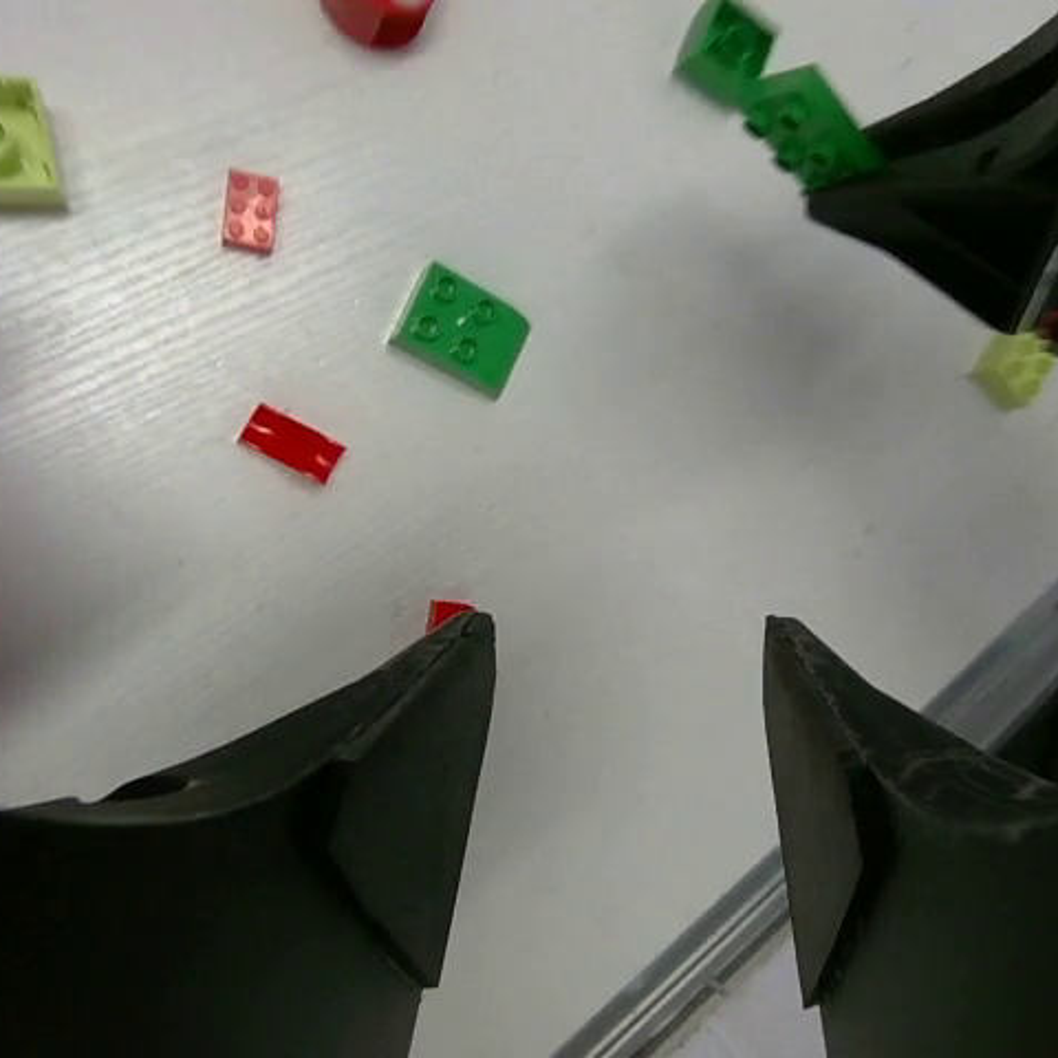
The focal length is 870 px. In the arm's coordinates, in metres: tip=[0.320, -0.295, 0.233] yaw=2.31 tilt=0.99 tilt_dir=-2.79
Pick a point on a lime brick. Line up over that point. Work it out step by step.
Lime brick: pixel (14, 170)
Where the gripper would land: (372, 581)
Error right in the picture ≈ -0.110 m
Error up in the picture ≈ 0.126 m
Picture right, in the arm's axes = (cos(yaw), sin(yaw)) = (cos(2.31), sin(2.31)) = (-0.674, 0.739)
Picture up, in the arm's axes = (-sin(yaw), cos(yaw)) = (-0.739, -0.674)
Move = error right · picture right + error up · picture up = -0.110 · (-0.674, 0.739) + 0.126 · (-0.739, -0.674) = (-0.019, -0.166) m
New position = tip + move = (0.320, -0.295) + (-0.019, -0.166) = (0.301, -0.461) m
Length of the move = √((-0.019)² + (-0.166)²) = 0.167 m
Lined up before the move (within 0.02 m)? 0.167 ≥ 0.02, so no
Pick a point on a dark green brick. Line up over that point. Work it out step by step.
Dark green brick: pixel (459, 329)
Where the gripper would land: (372, 581)
Error right in the picture ≈ 0.026 m
Error up in the picture ≈ 0.094 m
Picture right, in the arm's axes = (cos(yaw), sin(yaw)) = (cos(2.31), sin(2.31)) = (-0.674, 0.739)
Picture up, in the arm's axes = (-sin(yaw), cos(yaw)) = (-0.739, -0.674)
Move = error right · picture right + error up · picture up = 0.026 · (-0.674, 0.739) + 0.094 · (-0.739, -0.674) = (-0.087, -0.044) m
New position = tip + move = (0.320, -0.295) + (-0.087, -0.044) = (0.233, -0.339) m
Length of the move = √((-0.087)² + (-0.044)²) = 0.097 m
Lined up before the move (within 0.02 m)? 0.097 ≥ 0.02, so no
